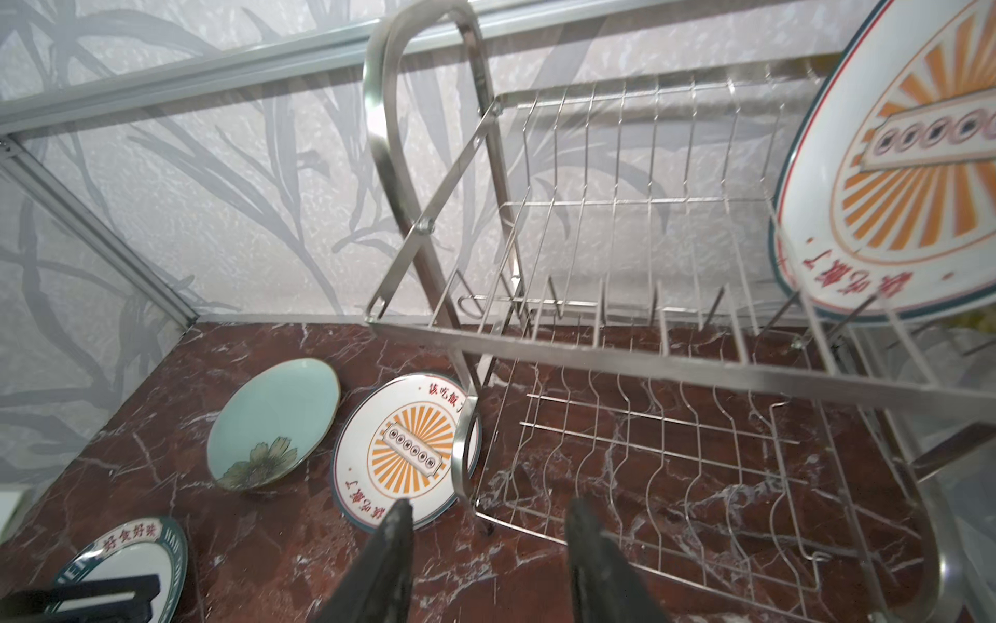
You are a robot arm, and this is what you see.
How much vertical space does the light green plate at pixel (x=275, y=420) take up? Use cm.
2.1cm
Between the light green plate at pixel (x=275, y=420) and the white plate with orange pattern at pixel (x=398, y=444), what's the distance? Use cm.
21.2cm
